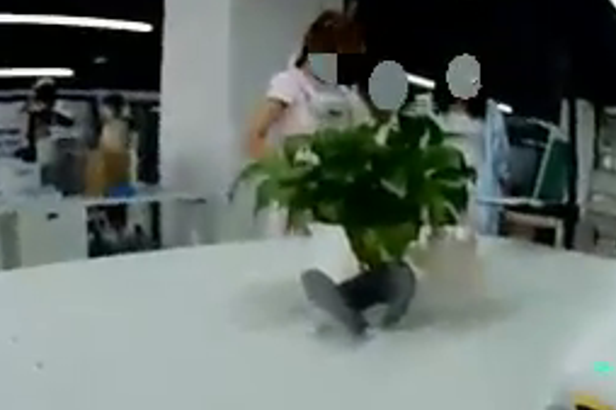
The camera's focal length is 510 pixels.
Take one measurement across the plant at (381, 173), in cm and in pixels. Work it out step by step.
Physical size ≈ 27.5 cm
Opposite edges: (302, 227), (441, 134)
Apparent size = √((441 - 302)² + (227 - 134)²) = 167 px
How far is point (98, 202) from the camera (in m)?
2.638
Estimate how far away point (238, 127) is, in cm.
314.8
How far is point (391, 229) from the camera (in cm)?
73.4
